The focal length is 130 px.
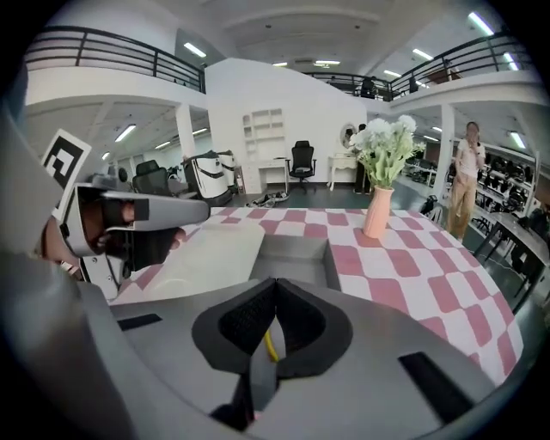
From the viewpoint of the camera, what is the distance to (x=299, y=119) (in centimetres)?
262.6

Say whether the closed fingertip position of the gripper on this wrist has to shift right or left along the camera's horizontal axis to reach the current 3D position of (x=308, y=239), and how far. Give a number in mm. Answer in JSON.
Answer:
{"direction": "right", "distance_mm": 67}

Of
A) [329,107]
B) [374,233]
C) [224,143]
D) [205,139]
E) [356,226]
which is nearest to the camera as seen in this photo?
[374,233]

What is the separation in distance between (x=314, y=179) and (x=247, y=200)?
1.79 metres

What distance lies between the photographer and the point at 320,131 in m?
2.70

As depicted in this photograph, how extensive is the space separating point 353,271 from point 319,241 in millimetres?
94

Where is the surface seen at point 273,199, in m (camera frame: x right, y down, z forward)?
(-0.055, -0.280, 2.320)

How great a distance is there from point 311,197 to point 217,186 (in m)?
1.96

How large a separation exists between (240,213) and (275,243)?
288mm

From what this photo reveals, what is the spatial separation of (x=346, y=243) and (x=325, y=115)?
3.42 m

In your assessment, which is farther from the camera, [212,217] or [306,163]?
[306,163]

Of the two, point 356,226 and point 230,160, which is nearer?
point 356,226

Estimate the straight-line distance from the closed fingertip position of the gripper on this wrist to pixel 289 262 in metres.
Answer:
0.16

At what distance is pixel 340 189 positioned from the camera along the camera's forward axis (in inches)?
114.93

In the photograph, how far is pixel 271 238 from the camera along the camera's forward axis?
259 millimetres

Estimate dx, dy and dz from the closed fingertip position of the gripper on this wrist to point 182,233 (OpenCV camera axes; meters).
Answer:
(-0.112, -0.030, 0.036)

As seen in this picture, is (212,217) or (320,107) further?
(320,107)

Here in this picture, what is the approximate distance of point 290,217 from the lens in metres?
0.44

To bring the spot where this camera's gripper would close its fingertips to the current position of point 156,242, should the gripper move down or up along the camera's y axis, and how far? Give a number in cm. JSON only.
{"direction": "up", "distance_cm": 2.4}

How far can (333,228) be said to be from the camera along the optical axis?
360 mm

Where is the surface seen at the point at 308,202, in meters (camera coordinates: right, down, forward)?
(0.595, -0.240, 2.359)

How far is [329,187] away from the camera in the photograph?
3.05 metres

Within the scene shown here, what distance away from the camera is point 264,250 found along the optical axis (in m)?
0.28

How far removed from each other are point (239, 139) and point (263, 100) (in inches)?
44.86

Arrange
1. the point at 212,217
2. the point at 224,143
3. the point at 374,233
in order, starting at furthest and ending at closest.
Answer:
the point at 224,143
the point at 212,217
the point at 374,233

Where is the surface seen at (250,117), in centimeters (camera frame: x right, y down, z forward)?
(-64.0, -239.1, 270.7)

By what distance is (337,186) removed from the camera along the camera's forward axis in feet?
10.08
